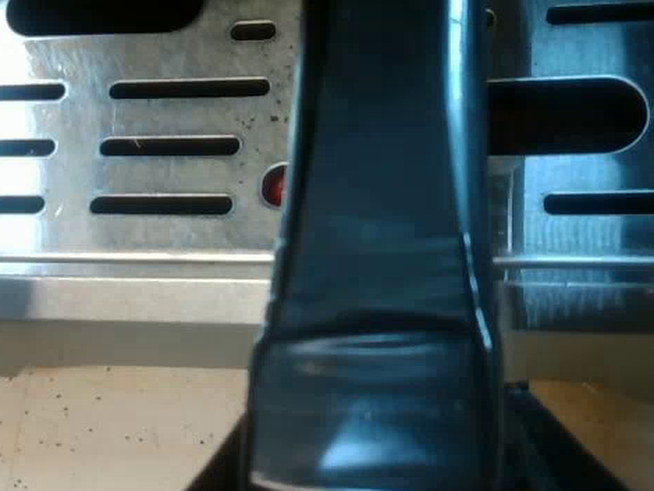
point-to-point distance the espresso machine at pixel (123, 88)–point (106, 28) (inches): 0.8
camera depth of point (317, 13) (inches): 4.2
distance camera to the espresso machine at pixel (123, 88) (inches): 8.9
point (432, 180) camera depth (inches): 3.7
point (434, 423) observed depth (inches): 3.3
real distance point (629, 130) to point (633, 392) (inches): 2.8
